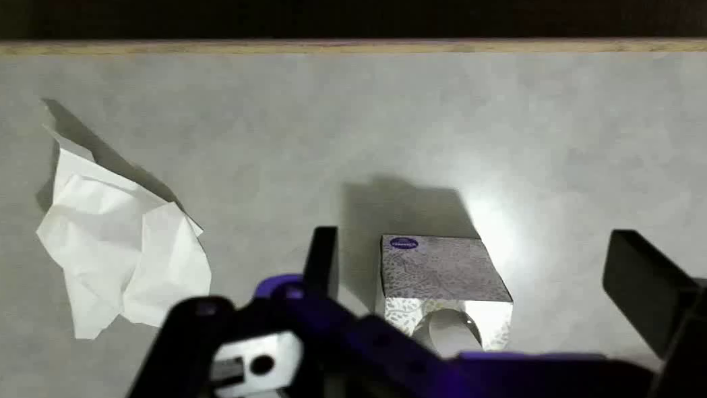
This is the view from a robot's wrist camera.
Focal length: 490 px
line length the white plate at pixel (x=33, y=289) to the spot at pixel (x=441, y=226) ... White plate not visible.
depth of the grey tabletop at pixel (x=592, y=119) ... 498 mm.
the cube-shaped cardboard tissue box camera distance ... 481 mm.
